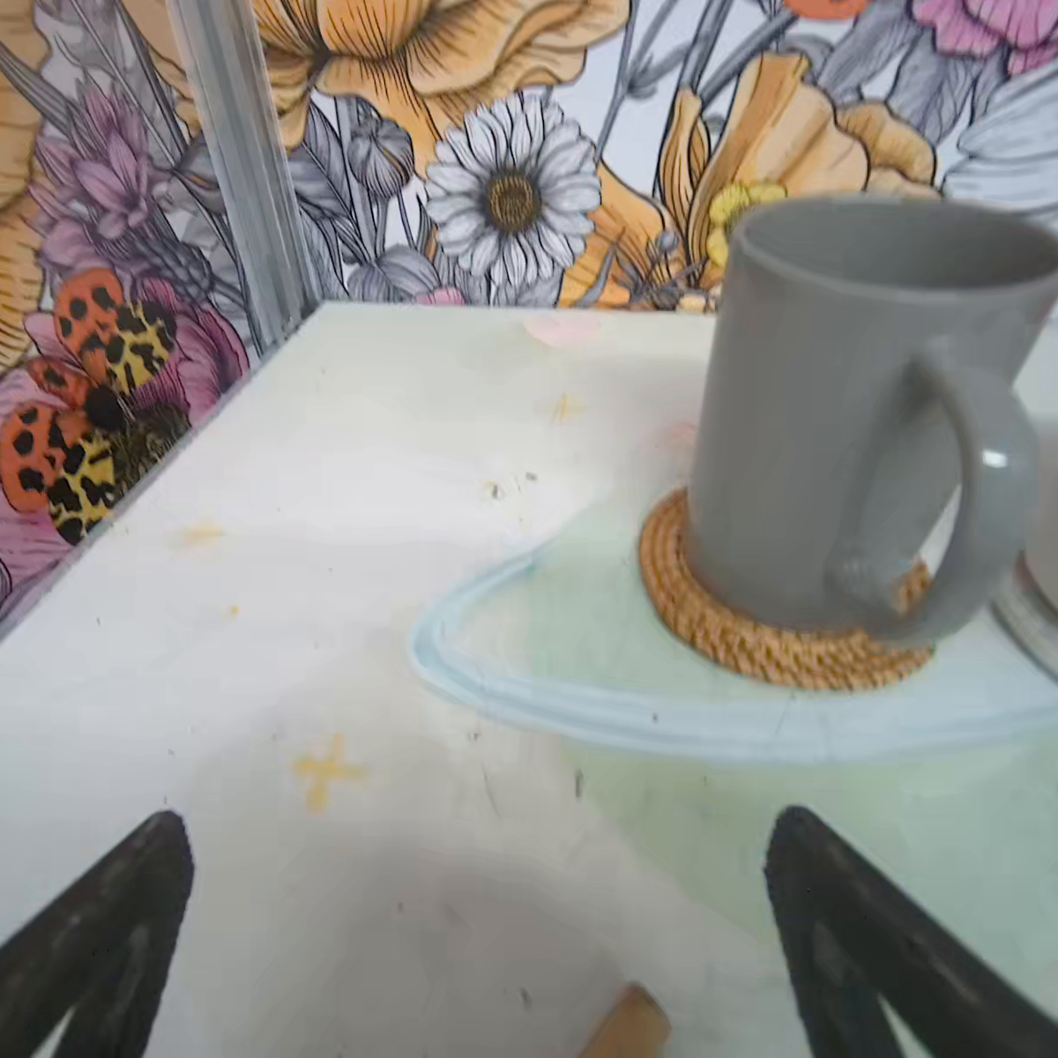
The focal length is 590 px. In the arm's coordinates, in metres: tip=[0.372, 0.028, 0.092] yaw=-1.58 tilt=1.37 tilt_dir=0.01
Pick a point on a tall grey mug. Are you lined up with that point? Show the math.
Tall grey mug: pixel (888, 302)
Going straight down, the gripper lands at: (496, 1013)
Offset right in the picture ≈ 0.097 m
Offset up in the picture ≈ 0.091 m
Picture right, in the arm's axes = (cos(yaw), sin(yaw)) = (cos(-1.58), sin(-1.58)) = (-0.009, -1.000)
Picture up, in the arm's axes = (-sin(yaw), cos(yaw)) = (1.000, -0.009)
Move = offset right × picture right + offset up × picture up = 0.097 × (-0.009, -1.000) + 0.091 × (1.000, -0.009) = (0.090, -0.098) m
Goal = tip + move = (0.372, 0.028) + (0.090, -0.098) = (0.462, -0.070) m
Distance to move = √(0.090² + (-0.098)²) = 0.133 m
Lined up (within 0.02 m)? 0.133 ≥ 0.02, so no
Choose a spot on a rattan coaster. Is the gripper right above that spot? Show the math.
Rattan coaster: pixel (794, 659)
Going straight down, the gripper lands at: (496, 1013)
Offset right in the picture ≈ 0.104 m
Offset up in the picture ≈ 0.087 m
Picture right, in the arm's axes = (cos(yaw), sin(yaw)) = (cos(-1.58), sin(-1.58)) = (-0.009, -1.000)
Picture up, in the arm's axes = (-sin(yaw), cos(yaw)) = (1.000, -0.009)
Move = offset right × picture right + offset up × picture up = 0.104 × (-0.009, -1.000) + 0.087 × (1.000, -0.009) = (0.086, -0.105) m
Goal = tip + move = (0.372, 0.028) + (0.086, -0.105) = (0.458, -0.077) m
Distance to move = √(0.086² + (-0.105)²) = 0.136 m
Lined up (within 0.02 m)? 0.136 ≥ 0.02, so no
